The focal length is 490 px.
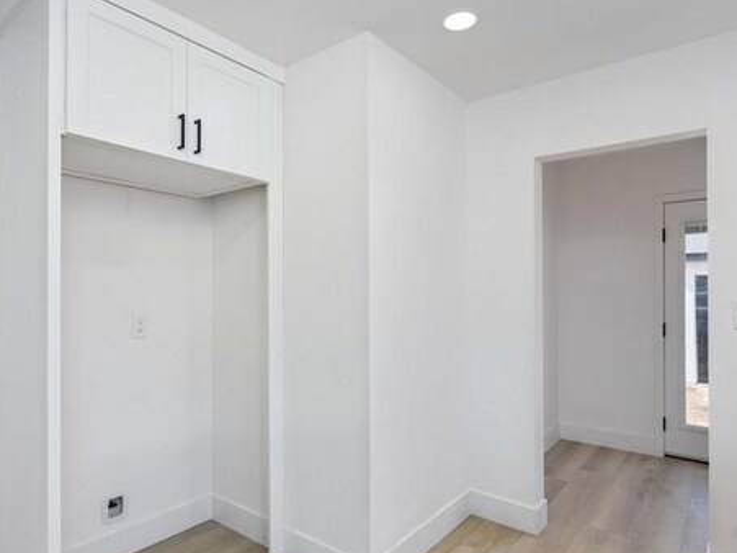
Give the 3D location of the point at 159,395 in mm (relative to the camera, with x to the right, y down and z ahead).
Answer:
(-1158, 658, 2681)

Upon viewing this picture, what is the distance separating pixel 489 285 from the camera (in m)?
2.98

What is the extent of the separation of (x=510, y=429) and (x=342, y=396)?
1.17 metres

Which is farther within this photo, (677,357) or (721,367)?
(677,357)

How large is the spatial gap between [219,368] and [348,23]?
6.51 feet

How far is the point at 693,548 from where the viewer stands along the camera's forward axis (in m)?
2.56

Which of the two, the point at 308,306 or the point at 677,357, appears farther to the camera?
the point at 677,357

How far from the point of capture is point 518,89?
2.91m

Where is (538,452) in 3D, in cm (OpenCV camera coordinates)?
(99, 102, 282)

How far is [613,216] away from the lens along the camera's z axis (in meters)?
4.25

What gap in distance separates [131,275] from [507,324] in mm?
2120

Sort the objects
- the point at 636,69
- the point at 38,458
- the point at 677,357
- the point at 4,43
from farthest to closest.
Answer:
the point at 677,357, the point at 636,69, the point at 4,43, the point at 38,458

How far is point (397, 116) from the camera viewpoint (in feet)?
8.10

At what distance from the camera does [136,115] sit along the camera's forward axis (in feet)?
6.42

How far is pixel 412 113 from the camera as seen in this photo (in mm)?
2586

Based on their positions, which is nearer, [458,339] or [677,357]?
[458,339]

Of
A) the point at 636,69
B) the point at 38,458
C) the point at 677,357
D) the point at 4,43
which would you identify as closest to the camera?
the point at 38,458

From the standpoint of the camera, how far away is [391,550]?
90.4 inches

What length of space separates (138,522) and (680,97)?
3473mm

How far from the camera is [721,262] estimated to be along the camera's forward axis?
2.24m

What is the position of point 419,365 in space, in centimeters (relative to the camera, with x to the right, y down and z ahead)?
(27, 48, 259)

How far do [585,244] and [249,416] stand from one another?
129 inches
